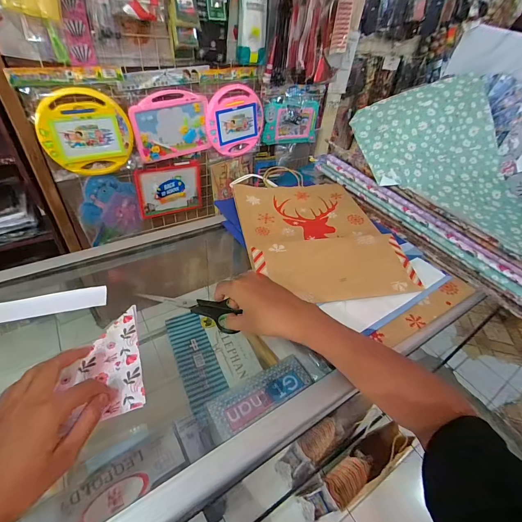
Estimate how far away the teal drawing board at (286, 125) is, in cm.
137.1
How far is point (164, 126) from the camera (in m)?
1.11
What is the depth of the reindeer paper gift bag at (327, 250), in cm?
53.0
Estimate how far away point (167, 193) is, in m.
1.28
